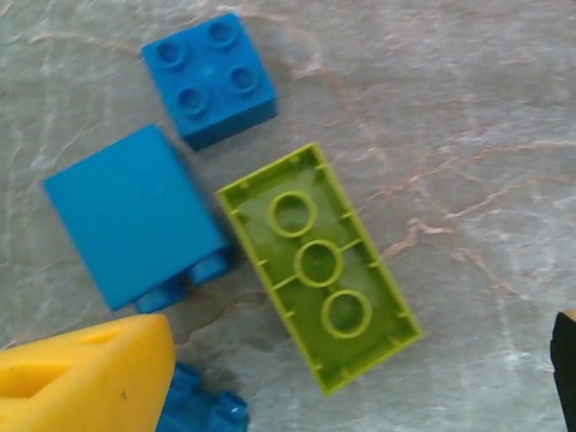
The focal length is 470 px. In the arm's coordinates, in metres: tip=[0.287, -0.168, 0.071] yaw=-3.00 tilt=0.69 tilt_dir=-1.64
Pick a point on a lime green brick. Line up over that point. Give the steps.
Lime green brick: at (342, 309)
Where the gripper would land: (334, 318)
Offset right in the picture ≈ 0.002 m
Offset up in the picture ≈ 0.003 m
Picture right, in the arm's axes = (cos(yaw), sin(yaw)) = (cos(-3.00), sin(-3.00)) = (-0.990, -0.141)
Picture up, in the arm's axes = (-sin(yaw), cos(yaw)) = (0.141, -0.990)
Move = offset right * picture right + offset up * picture up = 0.002 * (-0.990, -0.141) + 0.003 * (0.141, -0.990) = (-0.002, -0.003) m
Goal = tip + move = (0.287, -0.168) + (-0.002, -0.003) = (0.285, -0.171) m
Length of the move = sqrt((-0.002)^2 + (-0.003)^2) = 0.004 m
Lined up before moving (within 0.02 m)? 0.004 < 0.02, so yes
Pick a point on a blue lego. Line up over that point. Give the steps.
Blue lego: at (135, 215)
Where the gripper would land: (334, 318)
Offset right in the picture ≈ -0.053 m
Offset up in the picture ≈ 0.028 m
Picture right, in the arm's axes = (cos(yaw), sin(yaw)) = (cos(-3.00), sin(-3.00)) = (-0.990, -0.141)
Picture up, in the arm's axes = (-sin(yaw), cos(yaw)) = (0.141, -0.990)
Move = offset right * picture right + offset up * picture up = -0.053 * (-0.990, -0.141) + 0.028 * (0.141, -0.990) = (0.056, -0.020) m
Goal = tip + move = (0.287, -0.168) + (0.056, -0.020) = (0.343, -0.188) m
Length of the move = sqrt(0.056^2 + (-0.020)^2) = 0.059 m
Lined up before moving (within 0.02 m)? 0.059 >= 0.02, so no
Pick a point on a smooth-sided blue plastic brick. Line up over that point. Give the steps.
Smooth-sided blue plastic brick: at (207, 69)
Where the gripper would land: (334, 318)
Offset right in the picture ≈ -0.039 m
Offset up in the picture ≈ 0.073 m
Picture right, in the arm's axes = (cos(yaw), sin(yaw)) = (cos(-3.00), sin(-3.00)) = (-0.990, -0.141)
Picture up, in the arm's axes = (-sin(yaw), cos(yaw)) = (0.141, -0.990)
Move = offset right * picture right + offset up * picture up = -0.039 * (-0.990, -0.141) + 0.073 * (0.141, -0.990) = (0.049, -0.067) m
Goal = tip + move = (0.287, -0.168) + (0.049, -0.067) = (0.336, -0.235) m
Length of the move = sqrt(0.049^2 + (-0.067)^2) = 0.083 m
Lined up before moving (within 0.02 m)? 0.083 >= 0.02, so no
